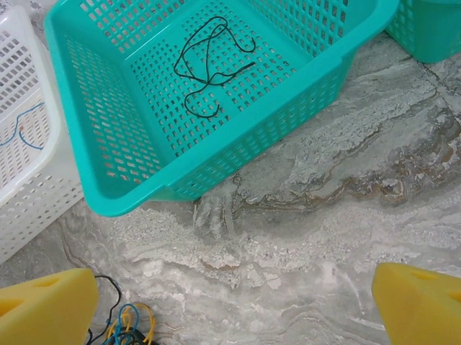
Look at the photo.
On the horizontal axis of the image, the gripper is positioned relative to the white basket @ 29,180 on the right.
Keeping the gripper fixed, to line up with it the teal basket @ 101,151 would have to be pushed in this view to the right.
